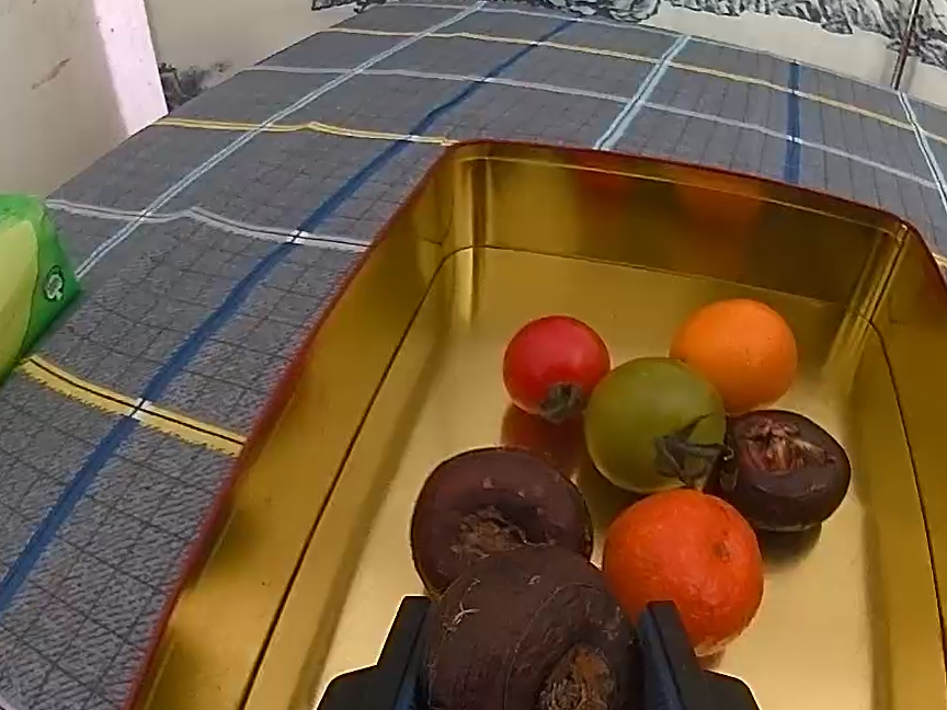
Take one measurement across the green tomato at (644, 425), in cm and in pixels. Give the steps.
Physical size ≈ 3.7 cm
Endpoints: (584, 429), (724, 422)
Size in pixels = sqrt((724 - 584)^2 + (429 - 422)^2) = 140 px
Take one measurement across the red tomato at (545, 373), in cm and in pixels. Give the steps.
Physical size ≈ 3.1 cm
Endpoints: (518, 410), (584, 322)
Size in pixels = sqrt((584 - 518)^2 + (410 - 322)^2) = 110 px
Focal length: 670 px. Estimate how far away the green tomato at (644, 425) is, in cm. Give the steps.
Depth = focal length * physical size / size in pixels = 670 * 3.7 / 140 = 17.7 cm
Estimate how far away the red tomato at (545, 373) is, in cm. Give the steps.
Depth = focal length * physical size / size in pixels = 670 * 3.1 / 110 = 18.9 cm
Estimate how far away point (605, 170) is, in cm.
22.9
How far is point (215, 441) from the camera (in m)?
0.20
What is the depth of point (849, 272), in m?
0.23
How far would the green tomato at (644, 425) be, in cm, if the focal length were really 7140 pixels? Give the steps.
Depth = focal length * physical size / size in pixels = 7140 * 3.7 / 140 = 188.7 cm
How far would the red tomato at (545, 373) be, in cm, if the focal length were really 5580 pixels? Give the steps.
Depth = focal length * physical size / size in pixels = 5580 * 3.1 / 110 = 157.3 cm
